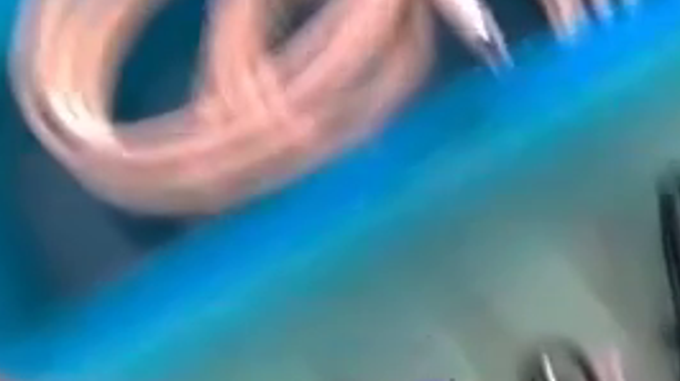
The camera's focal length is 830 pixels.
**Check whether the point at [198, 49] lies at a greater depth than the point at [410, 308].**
yes

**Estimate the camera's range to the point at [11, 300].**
around 25.5 cm

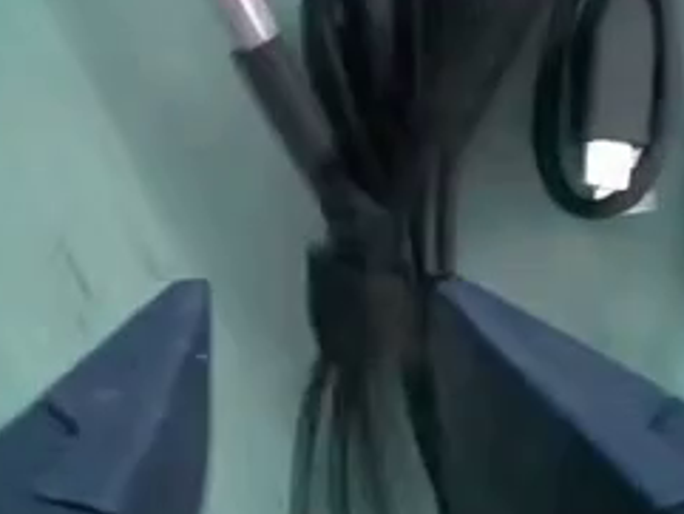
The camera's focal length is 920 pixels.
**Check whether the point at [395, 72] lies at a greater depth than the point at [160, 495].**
yes

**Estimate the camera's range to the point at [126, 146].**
around 17.5 cm

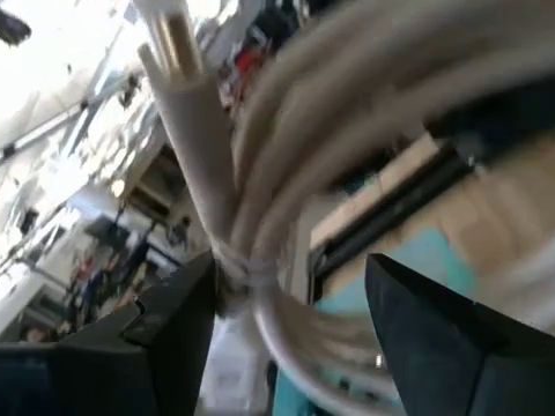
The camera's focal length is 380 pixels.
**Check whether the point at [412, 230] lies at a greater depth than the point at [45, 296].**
no

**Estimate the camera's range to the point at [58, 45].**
around 378.6 cm

